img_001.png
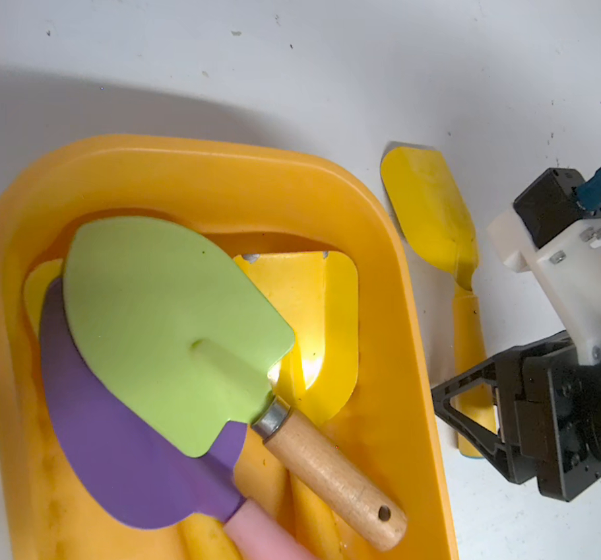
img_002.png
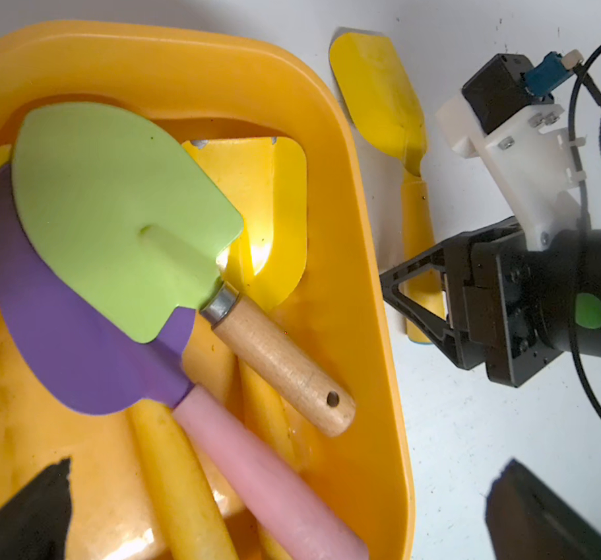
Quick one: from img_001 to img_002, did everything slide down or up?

up

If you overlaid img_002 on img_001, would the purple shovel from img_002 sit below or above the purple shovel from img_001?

above

